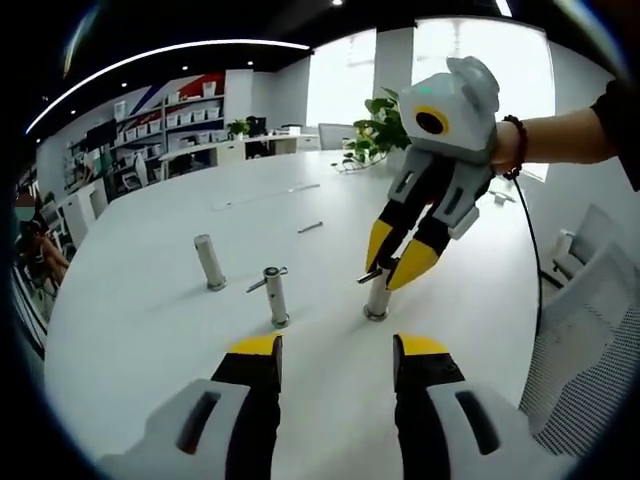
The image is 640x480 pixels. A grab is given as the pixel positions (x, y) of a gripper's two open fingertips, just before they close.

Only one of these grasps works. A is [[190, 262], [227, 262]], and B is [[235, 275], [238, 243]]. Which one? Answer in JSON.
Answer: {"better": "A", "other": "misses"}

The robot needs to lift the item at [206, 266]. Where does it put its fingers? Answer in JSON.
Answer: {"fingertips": [[199, 272], [218, 252]]}

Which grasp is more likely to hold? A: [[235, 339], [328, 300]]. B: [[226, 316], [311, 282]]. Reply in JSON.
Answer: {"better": "B", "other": "misses"}

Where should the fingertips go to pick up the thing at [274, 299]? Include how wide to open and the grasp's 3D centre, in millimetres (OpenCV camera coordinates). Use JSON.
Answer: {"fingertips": [[247, 295], [303, 300]], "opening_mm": 50, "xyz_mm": [-52, 47, 175]}

